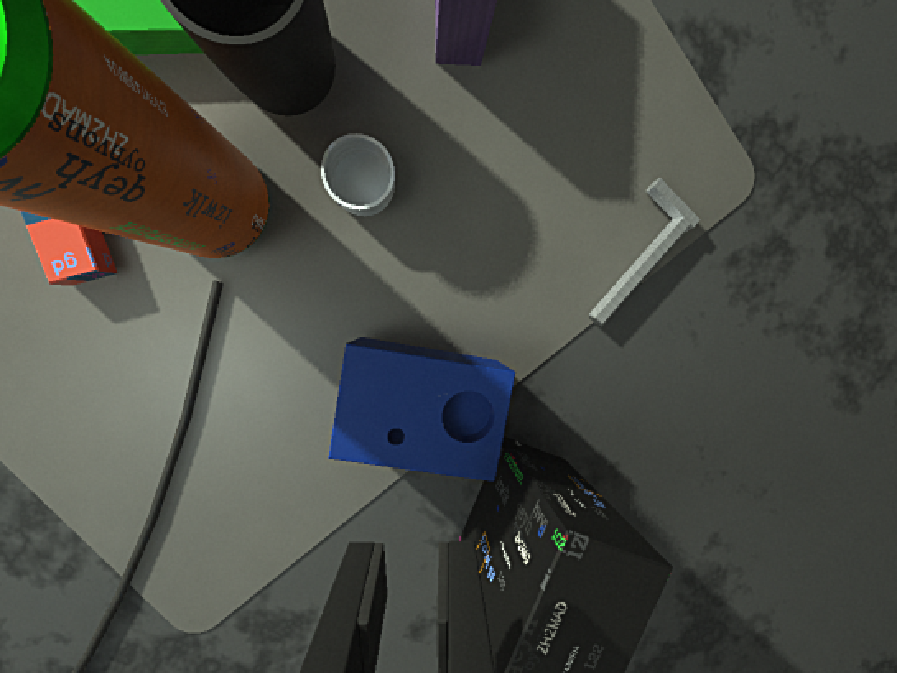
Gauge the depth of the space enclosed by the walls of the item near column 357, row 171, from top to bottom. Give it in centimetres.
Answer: 1.7
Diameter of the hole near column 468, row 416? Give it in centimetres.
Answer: 2.2
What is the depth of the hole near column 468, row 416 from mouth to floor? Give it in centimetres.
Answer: 1.1
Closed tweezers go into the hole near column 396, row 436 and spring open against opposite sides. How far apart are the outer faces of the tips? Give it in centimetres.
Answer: 0.7
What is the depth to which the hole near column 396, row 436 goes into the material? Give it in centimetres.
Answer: 0.8
